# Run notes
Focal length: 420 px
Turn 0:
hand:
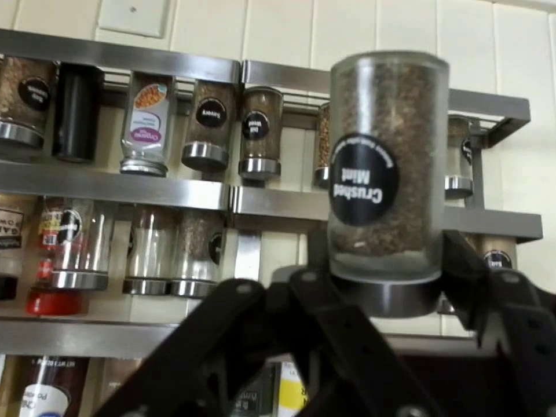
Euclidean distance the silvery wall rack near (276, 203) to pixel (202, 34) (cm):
26
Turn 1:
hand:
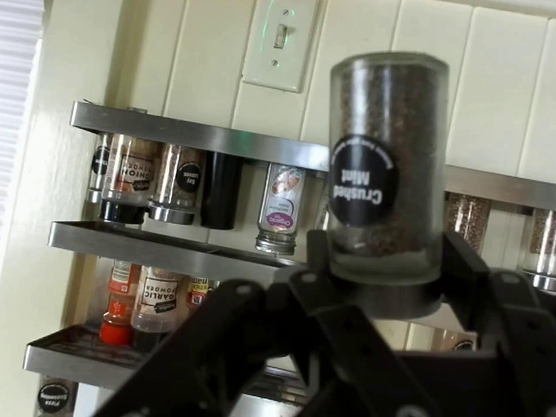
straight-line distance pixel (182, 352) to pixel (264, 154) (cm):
33
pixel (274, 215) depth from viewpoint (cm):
43
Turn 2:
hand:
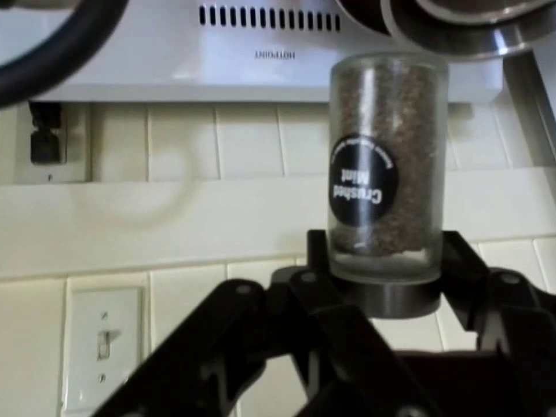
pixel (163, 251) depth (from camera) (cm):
48
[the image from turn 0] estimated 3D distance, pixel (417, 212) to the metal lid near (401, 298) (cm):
3
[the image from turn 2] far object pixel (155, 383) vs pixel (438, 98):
pixel (438, 98)
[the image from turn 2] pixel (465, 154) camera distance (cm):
59
